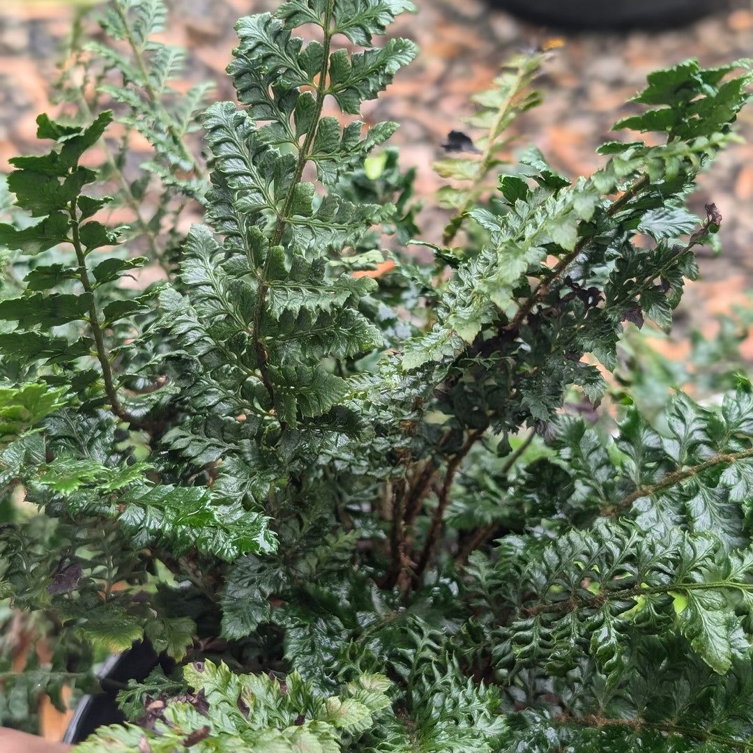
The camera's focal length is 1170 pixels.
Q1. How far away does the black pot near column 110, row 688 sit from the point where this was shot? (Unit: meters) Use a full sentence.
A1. Along the camera's viewing axis, the black pot near column 110, row 688 is 0.498 meters out.

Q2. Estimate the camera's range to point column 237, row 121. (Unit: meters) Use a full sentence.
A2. Along the camera's viewing axis, point column 237, row 121 is 0.406 meters out.

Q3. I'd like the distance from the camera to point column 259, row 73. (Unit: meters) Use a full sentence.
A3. In camera coordinates, point column 259, row 73 has a depth of 0.403 meters.

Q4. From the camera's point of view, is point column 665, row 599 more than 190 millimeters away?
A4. Yes.

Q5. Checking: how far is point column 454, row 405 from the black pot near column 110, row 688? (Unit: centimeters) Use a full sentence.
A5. Measured in 3D, the distance from point column 454, row 405 to the black pot near column 110, row 688 is 19.1 centimeters.

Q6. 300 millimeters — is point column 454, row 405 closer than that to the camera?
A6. No.

